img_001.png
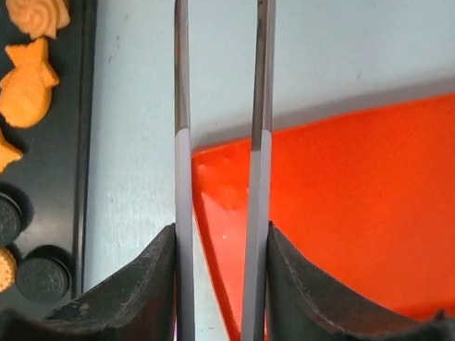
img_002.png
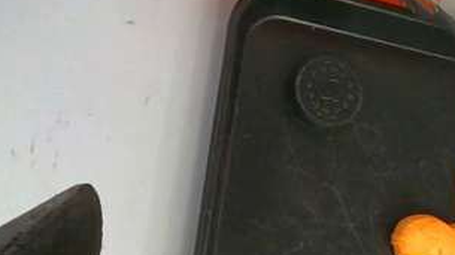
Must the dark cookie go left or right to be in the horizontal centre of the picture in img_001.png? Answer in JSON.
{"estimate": "right"}

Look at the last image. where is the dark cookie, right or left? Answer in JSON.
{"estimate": "right"}

